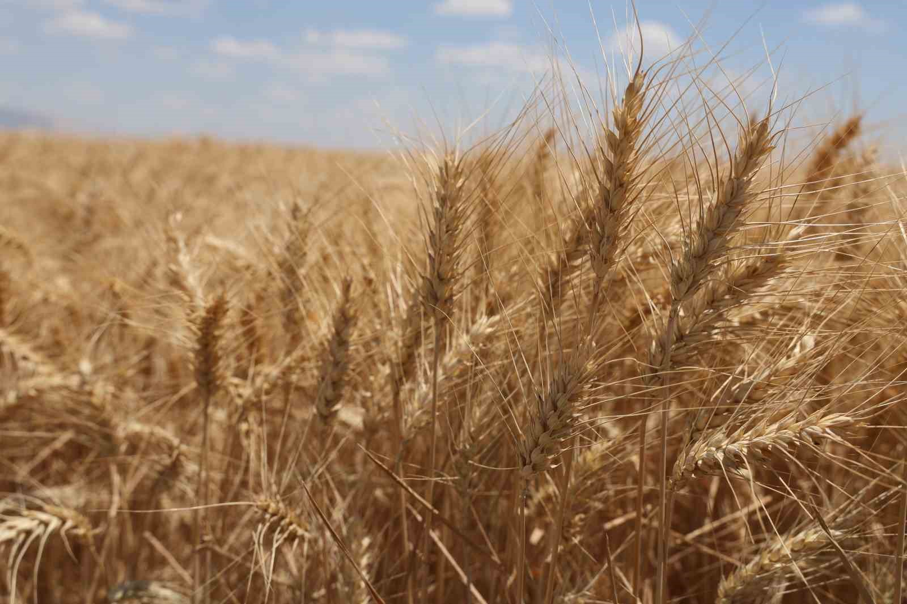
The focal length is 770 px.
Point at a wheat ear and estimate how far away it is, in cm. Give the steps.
Pixel: (755, 445)
Opposite edges: (672, 472), (857, 419)
Size in the image = √((857 - 672)² + (472 - 419)²) = 192 px
Real size ≈ 8.0 cm
Distance = focal length · real size / size in the image = 770 · 8.0 / 192 = 32.1 cm
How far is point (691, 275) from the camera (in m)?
0.321
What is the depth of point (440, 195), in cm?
37.8
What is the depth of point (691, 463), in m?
0.320
